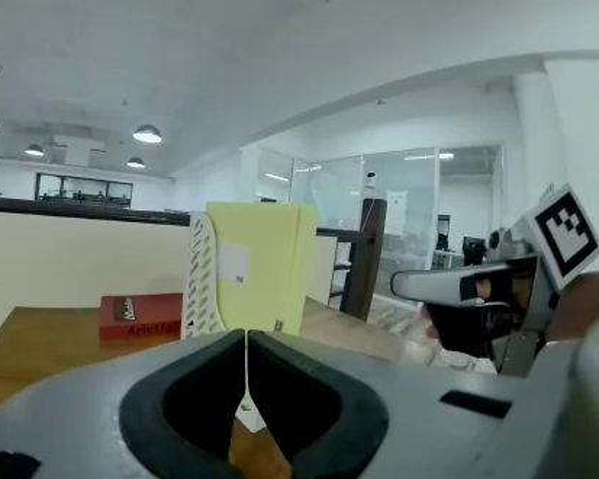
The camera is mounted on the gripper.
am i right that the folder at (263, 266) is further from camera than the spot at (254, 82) Nope
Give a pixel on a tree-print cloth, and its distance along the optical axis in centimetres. I can't spot any tree-print cloth.
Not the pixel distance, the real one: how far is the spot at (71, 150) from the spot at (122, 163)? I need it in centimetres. About 138 cm
